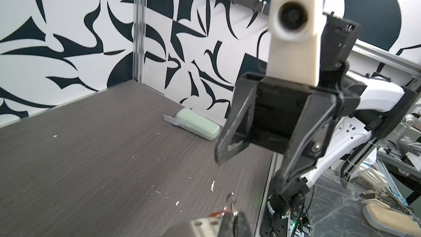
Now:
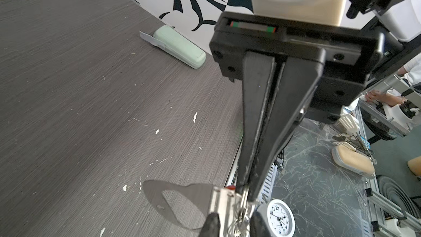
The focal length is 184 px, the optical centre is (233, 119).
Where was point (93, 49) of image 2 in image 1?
[126, 134]
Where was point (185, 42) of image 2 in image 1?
[202, 119]
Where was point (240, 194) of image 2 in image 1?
moved
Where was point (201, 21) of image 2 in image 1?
[214, 101]
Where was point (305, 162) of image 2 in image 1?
[335, 226]
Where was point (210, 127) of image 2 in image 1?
[228, 195]
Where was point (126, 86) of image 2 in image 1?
[151, 162]
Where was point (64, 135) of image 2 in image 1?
[94, 212]
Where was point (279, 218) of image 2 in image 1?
out of view
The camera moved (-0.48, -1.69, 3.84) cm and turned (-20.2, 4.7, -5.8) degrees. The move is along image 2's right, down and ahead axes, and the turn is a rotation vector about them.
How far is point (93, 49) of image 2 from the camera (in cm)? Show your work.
Same point in image 1: (126, 134)
Lens distortion: small, but non-square pixels can throw off triangulation
Depth ~ 50.0 cm
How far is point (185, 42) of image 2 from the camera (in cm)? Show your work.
Same point in image 1: (202, 119)
Lens distortion: small, but non-square pixels can throw off triangulation
Depth ~ 61.3 cm
